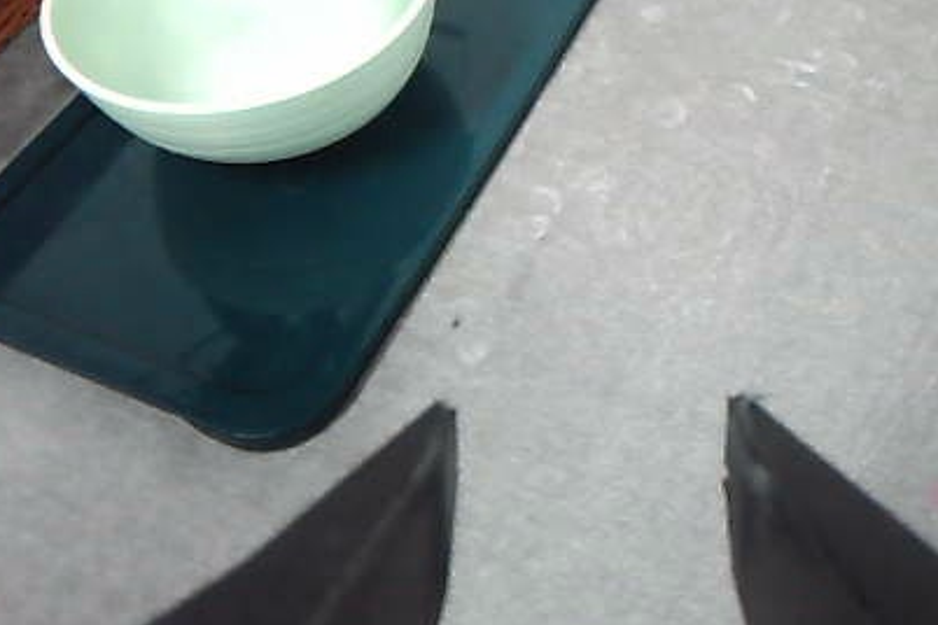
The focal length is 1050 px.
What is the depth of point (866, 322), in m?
0.340
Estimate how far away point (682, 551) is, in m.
0.296
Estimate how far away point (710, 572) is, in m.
0.292
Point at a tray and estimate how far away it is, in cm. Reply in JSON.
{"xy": [232, 295], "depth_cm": 35.2}
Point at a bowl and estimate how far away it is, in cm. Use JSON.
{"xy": [243, 15], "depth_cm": 41.5}
